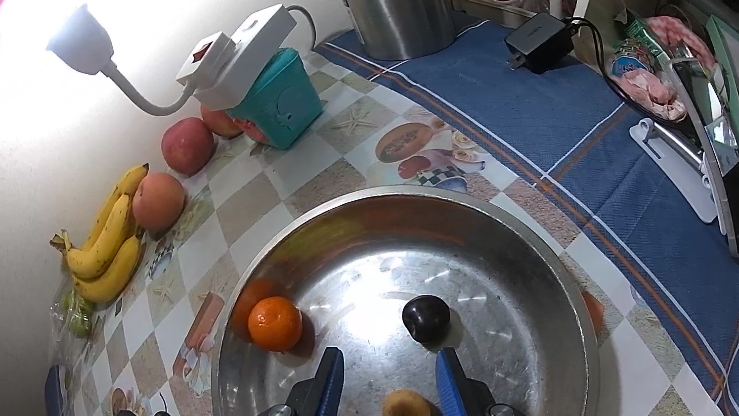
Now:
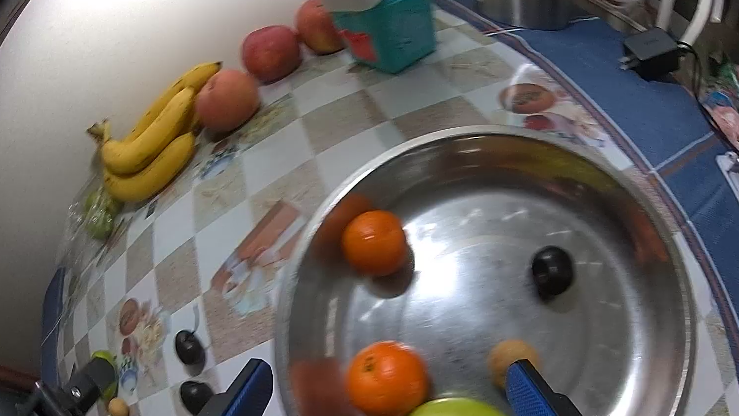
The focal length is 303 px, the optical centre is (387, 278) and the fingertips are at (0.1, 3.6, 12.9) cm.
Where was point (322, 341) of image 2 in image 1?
[250, 410]
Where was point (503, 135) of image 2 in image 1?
[366, 199]
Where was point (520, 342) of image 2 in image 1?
[409, 389]
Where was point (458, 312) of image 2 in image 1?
[353, 370]
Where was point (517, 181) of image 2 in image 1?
[392, 236]
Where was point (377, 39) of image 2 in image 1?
[261, 123]
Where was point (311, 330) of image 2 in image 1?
[241, 403]
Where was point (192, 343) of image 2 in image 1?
out of view
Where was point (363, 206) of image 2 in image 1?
[260, 294]
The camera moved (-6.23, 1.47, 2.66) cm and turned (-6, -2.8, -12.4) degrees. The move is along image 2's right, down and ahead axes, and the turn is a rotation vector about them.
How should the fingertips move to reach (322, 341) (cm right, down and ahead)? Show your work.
Match in image 1: (250, 410)
Lens distortion: too large to triangulate
Estimated depth ≈ 16.7 cm
Right of the camera ≈ -3.7 cm
Down from the camera ≈ 3.6 cm
Offset = (right, down, depth) - fingertips = (-3.7, 3.6, 16.7) - (0.1, 3.6, 12.9) = (-3.8, 0.0, 3.8) cm
Is that point where the fingertips would close? no
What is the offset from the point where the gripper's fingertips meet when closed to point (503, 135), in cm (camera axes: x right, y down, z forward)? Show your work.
Match in image 1: (366, 199)
Lens distortion: too large to triangulate
Estimated depth ≈ 15.5 cm
Right of the camera ≈ 6.9 cm
Down from the camera ≈ -8.4 cm
Offset = (right, down, depth) - fingertips = (6.9, -8.4, 15.5) - (0.1, 3.6, 12.9) = (6.8, -12.0, 2.6) cm
Is that point where the fingertips would close? no
